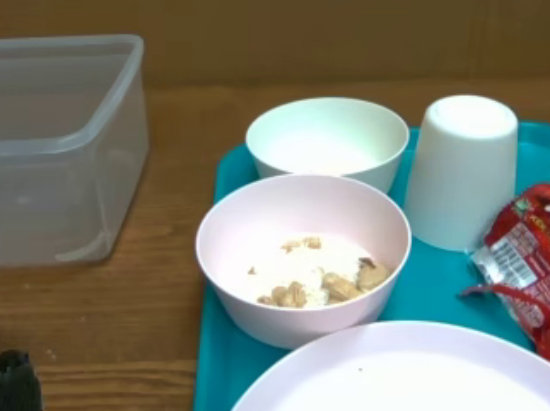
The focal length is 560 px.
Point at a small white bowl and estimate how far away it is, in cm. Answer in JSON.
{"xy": [333, 135], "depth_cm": 45.2}
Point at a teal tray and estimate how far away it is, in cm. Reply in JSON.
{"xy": [436, 275], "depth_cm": 34.5}
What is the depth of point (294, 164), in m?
0.450
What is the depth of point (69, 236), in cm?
35.4
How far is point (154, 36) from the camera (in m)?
0.576
